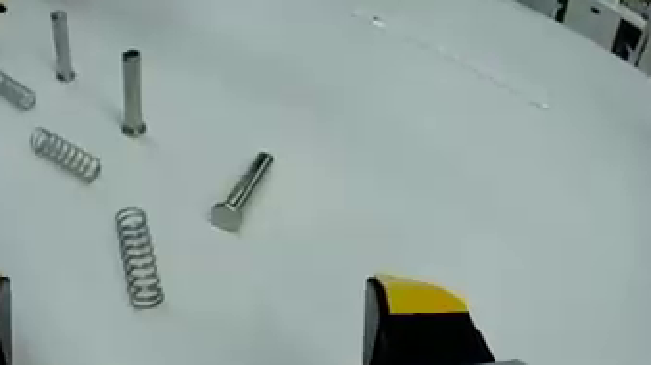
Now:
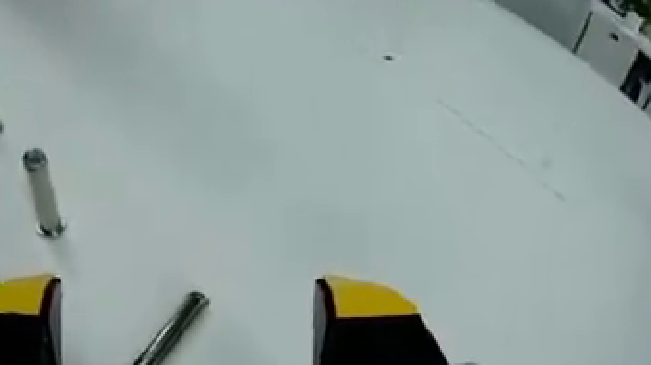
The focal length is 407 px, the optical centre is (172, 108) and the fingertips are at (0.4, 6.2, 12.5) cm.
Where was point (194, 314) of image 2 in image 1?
[263, 167]
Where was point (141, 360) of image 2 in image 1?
[234, 193]
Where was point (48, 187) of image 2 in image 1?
[139, 84]
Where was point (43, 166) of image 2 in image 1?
[137, 61]
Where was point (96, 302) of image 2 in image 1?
[183, 171]
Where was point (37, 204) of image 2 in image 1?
[127, 101]
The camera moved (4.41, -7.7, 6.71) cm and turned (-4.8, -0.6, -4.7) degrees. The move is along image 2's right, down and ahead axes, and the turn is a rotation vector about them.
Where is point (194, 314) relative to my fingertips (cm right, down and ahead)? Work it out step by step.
Match in image 1: (263, 167)
Lens distortion: too large to triangulate
Depth ~ 17.4 cm
Right of the camera ~ 1.0 cm
Down from the camera ~ 9.7 cm
From the fingertips = (right, down, depth) - fingertips = (1.0, 9.7, 17.4) - (0.4, 6.2, 12.5) = (0.6, 3.5, 4.9) cm
Would closing now pinch that exact spot? no
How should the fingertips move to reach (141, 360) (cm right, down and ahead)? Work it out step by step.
Match in image 1: (234, 193)
Lens distortion: too large to triangulate
Depth ~ 15.3 cm
Right of the camera ~ -1.4 cm
Down from the camera ~ 11.0 cm
From the fingertips = (right, down, depth) - fingertips = (-1.4, 11.0, 15.3) - (0.4, 6.2, 12.5) = (-1.8, 4.8, 2.8) cm
Would closing now pinch that exact spot? no
